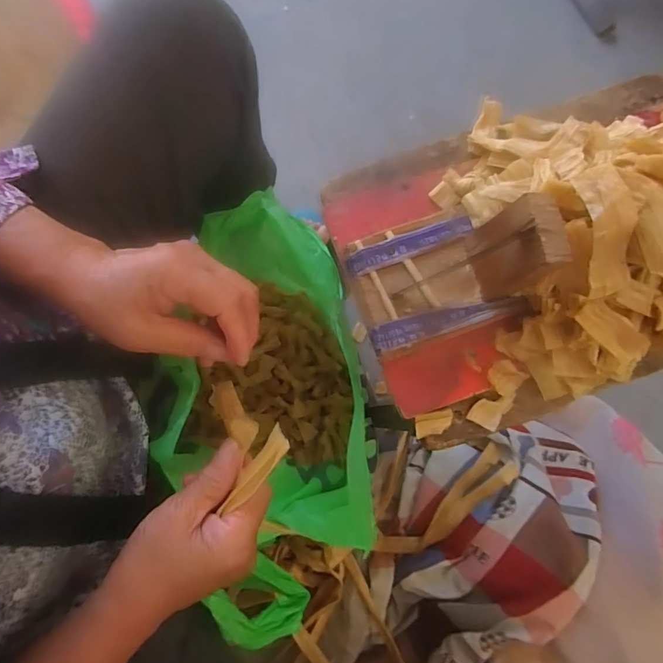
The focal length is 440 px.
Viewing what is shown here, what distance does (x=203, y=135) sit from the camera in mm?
384

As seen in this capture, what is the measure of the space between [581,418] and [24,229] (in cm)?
76.3

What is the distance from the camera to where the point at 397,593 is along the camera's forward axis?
25.43 inches

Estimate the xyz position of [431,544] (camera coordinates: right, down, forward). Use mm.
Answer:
(138, 297, 657)

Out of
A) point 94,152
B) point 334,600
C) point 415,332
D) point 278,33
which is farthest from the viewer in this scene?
point 278,33

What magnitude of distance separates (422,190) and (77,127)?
0.284m

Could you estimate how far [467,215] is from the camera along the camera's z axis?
0.322m

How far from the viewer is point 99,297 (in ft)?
0.816

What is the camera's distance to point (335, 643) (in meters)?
0.625

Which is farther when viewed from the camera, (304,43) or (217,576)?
(304,43)

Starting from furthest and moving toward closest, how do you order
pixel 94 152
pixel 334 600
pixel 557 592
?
pixel 334 600
pixel 557 592
pixel 94 152

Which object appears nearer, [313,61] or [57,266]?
[57,266]

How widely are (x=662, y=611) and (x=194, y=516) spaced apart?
0.568 m

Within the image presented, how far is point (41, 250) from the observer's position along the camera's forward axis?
0.258 m

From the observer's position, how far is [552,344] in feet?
1.000

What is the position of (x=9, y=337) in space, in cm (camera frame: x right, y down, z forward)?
(-21.8, 0.3, 28.4)

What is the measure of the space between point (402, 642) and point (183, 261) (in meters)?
0.636

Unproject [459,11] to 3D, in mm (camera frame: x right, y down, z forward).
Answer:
(301, -764, 1032)

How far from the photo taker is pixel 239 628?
386 millimetres

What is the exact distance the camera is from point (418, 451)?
26.56 inches

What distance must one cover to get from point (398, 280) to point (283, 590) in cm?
32.8
